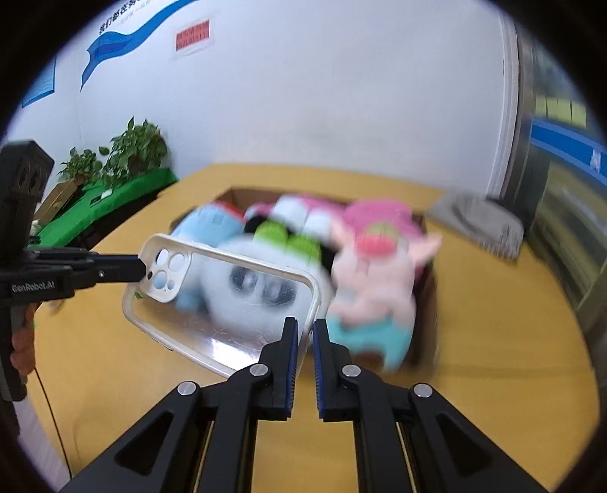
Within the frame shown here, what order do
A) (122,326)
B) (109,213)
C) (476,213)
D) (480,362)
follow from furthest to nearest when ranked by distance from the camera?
(109,213)
(476,213)
(122,326)
(480,362)

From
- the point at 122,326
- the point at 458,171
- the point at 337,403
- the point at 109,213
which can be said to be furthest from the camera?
the point at 109,213

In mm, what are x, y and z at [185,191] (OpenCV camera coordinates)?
(-427, -252, 726)

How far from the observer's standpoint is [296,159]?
3.134ft

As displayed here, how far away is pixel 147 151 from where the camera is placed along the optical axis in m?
0.969

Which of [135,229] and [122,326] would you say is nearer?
[122,326]

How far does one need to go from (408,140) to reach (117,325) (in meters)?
1.043

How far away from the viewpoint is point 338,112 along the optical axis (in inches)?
30.18

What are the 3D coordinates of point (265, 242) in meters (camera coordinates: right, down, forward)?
(-0.045, -0.023, 0.261)

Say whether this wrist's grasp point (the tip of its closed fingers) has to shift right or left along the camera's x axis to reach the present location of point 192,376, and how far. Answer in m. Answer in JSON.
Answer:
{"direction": "left", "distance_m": 0.150}

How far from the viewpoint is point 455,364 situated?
25.7 cm

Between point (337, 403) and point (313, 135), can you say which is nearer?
point (337, 403)

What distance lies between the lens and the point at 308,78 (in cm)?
69.9

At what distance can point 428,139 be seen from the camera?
722mm

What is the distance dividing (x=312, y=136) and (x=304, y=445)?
0.982m

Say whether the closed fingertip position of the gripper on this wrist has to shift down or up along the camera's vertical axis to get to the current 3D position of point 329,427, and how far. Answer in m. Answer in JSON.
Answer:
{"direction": "down", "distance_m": 0.148}

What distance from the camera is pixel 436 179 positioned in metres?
0.814

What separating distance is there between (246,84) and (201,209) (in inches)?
32.06

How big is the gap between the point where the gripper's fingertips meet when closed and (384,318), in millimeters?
101

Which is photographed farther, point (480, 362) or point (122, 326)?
point (122, 326)

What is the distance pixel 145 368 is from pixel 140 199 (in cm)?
121.2

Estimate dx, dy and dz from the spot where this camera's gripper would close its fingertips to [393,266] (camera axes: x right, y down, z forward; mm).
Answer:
(82, -33, 79)

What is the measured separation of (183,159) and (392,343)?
1356 mm

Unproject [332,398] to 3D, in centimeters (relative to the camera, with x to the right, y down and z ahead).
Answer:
(0.9, 4.6, 7.0)

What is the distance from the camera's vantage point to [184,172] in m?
1.162

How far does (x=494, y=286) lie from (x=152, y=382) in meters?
0.624

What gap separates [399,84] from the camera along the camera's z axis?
0.619 meters
